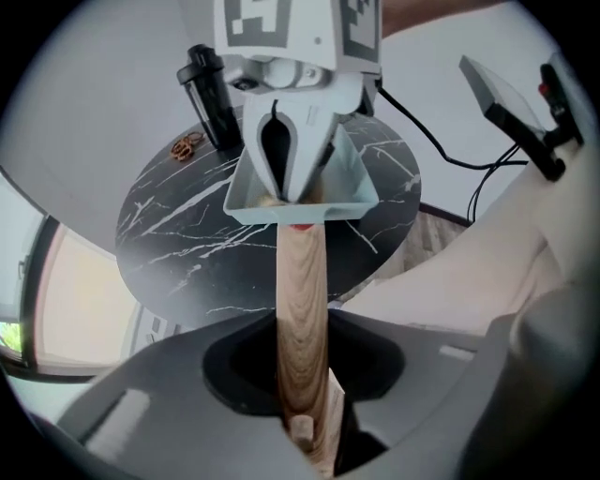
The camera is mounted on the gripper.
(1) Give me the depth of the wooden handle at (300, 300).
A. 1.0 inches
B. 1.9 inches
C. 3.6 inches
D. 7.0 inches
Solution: C
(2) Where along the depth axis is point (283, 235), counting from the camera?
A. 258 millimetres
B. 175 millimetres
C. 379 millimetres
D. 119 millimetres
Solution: D
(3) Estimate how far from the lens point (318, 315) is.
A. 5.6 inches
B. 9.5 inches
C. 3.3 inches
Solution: C
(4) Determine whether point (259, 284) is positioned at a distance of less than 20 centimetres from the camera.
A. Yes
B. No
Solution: A
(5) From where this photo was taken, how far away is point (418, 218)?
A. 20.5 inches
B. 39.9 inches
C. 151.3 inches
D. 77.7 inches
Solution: B
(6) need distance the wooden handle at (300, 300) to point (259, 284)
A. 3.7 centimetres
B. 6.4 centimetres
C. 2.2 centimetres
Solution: B
